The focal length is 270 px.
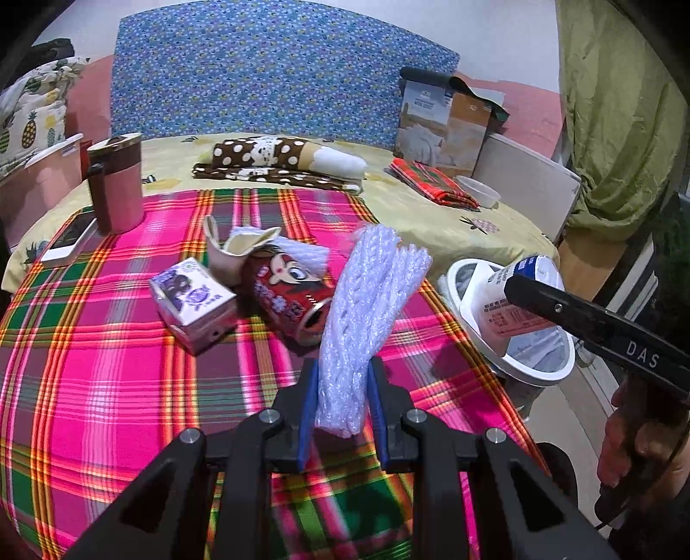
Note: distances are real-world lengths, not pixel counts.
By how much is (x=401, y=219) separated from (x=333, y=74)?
3.338 feet

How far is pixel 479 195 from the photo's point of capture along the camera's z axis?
99.8 cm

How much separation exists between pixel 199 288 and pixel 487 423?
10.35 inches

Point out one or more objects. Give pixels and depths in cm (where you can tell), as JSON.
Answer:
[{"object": "red can", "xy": [289, 297], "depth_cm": 19.2}, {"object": "white foam net", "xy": [367, 319]}, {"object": "phone", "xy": [71, 244]}, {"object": "crumpled paper cup", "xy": [235, 252]}, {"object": "purple carton", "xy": [192, 302], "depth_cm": 17.6}, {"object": "pink mug", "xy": [117, 185]}]

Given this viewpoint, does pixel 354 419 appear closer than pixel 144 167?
Yes

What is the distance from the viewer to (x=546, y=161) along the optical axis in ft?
2.65

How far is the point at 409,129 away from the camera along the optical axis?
1.17 meters

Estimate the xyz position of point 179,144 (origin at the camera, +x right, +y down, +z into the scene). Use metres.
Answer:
(-0.713, -0.669, 0.865)

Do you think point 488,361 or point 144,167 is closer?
point 488,361

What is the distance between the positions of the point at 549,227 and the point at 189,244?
50.39 inches

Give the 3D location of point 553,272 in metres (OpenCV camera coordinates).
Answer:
(0.140, -0.016, 0.135)

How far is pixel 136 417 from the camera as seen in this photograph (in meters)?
0.13

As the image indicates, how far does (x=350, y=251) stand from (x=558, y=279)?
24.4 centimetres

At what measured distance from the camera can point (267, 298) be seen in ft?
0.66

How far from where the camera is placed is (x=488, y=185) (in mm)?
1181

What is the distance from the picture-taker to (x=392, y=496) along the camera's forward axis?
0.13m

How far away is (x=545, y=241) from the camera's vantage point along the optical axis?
2.768 ft

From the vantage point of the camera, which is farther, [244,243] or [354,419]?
[244,243]
